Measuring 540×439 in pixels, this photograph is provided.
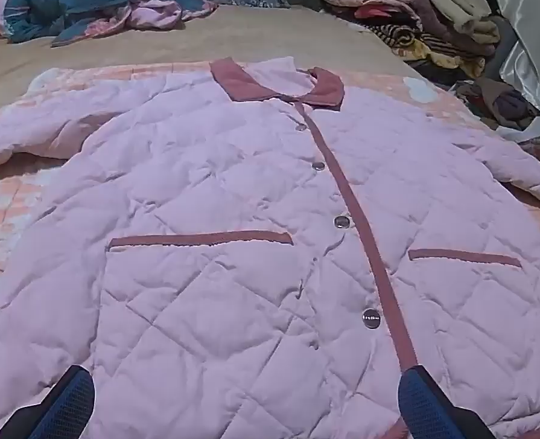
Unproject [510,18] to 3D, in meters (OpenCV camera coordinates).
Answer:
(1.323, -1.148, 1.501)

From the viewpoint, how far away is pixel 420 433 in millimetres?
88

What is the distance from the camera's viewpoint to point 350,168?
41.6cm

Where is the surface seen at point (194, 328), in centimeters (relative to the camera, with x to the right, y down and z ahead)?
(-4.7, 6.8, 22.4)

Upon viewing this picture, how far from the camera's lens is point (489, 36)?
1.540 meters

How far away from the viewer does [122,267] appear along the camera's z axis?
25.5 centimetres

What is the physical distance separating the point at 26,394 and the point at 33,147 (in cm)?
31.1

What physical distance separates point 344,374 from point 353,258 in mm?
101

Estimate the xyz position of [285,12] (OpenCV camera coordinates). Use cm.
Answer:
(9.2, -102.0, 162.3)

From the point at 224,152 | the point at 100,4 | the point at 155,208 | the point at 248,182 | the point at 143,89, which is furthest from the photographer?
the point at 100,4

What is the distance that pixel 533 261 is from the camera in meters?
0.330

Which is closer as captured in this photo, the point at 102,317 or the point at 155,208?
the point at 102,317

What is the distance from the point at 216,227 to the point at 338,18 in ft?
6.095

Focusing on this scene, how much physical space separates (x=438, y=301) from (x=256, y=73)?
0.517m

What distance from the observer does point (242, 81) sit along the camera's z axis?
0.577 m

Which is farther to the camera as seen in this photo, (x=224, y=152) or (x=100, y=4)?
(x=100, y=4)

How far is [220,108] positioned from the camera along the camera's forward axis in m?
0.510

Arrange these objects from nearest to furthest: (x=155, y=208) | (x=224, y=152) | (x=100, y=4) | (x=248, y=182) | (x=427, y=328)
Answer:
(x=427, y=328), (x=155, y=208), (x=248, y=182), (x=224, y=152), (x=100, y=4)

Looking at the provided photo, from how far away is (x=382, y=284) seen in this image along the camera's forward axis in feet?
0.922

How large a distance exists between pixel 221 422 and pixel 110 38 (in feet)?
3.852

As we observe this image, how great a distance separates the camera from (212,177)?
1.183 feet

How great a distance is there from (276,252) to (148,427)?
157mm

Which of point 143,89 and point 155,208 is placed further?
point 143,89
